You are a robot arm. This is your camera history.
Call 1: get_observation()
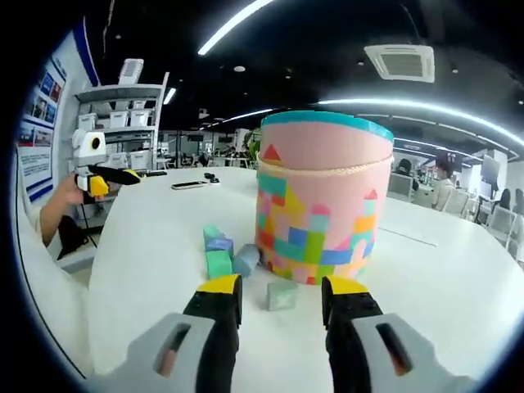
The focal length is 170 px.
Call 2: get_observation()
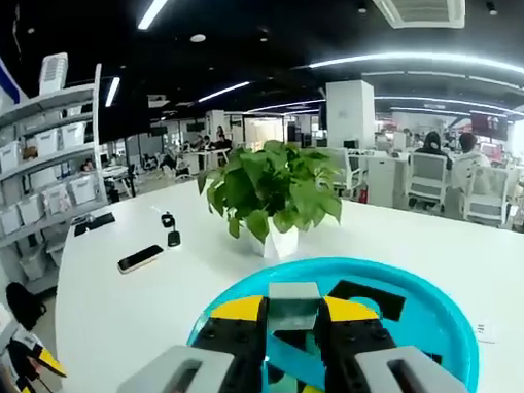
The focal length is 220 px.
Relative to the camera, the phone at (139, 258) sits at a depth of 58.0 cm.
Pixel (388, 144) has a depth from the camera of 433.0 cm.
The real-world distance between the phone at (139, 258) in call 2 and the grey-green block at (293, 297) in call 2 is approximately 64.0 cm.
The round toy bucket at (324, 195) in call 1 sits 16.9 cm from the camera.
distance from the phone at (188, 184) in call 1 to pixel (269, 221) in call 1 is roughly 62.8 cm
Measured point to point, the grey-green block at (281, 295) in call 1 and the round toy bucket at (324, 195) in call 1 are 10.7 cm apart.
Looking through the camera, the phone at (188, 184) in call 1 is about 70.3 cm away.
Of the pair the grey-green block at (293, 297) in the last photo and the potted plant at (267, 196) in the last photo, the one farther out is the potted plant.
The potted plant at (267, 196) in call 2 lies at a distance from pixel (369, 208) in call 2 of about 60.7 cm.
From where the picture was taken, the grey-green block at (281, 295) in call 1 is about 14.6 cm away.
